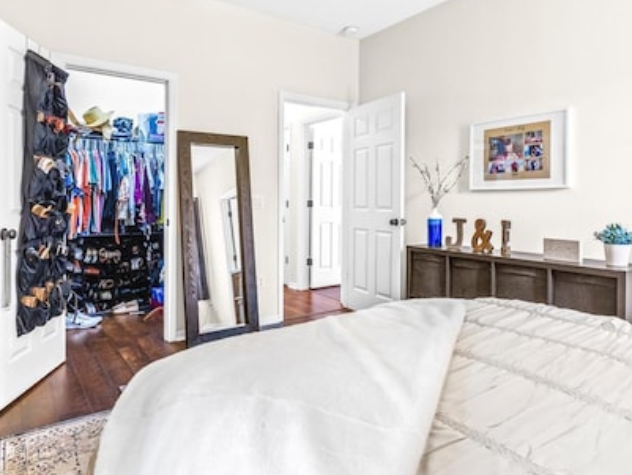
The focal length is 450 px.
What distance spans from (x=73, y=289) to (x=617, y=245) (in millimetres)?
4296

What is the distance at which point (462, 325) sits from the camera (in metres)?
1.50

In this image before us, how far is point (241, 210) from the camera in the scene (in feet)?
12.5

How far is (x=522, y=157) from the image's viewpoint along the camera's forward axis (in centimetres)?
330

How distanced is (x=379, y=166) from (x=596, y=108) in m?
1.76

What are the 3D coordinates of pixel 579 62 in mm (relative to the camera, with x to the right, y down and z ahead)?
(1717, -1150, 2976)

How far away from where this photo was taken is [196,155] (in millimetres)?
3598

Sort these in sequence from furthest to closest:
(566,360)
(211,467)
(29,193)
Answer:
(29,193)
(566,360)
(211,467)

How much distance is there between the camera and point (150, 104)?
5056mm

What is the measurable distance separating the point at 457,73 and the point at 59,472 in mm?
3708

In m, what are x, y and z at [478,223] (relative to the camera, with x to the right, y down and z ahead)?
(1.19, -0.11, 3.39)

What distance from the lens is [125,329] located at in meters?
3.86

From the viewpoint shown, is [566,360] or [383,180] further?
[383,180]

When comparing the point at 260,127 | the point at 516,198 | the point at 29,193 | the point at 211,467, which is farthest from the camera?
the point at 260,127

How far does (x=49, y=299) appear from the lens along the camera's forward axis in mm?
2744

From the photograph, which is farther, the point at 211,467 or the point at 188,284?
the point at 188,284

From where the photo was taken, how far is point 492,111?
3.49 metres

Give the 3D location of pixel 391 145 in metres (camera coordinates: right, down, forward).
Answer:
(0.67, -0.82, 4.02)

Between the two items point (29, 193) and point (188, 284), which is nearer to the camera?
point (29, 193)

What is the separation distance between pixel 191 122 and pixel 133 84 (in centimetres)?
176

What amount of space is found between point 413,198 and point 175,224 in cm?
211

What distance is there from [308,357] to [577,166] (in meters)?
2.77

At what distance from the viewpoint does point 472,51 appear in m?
3.58
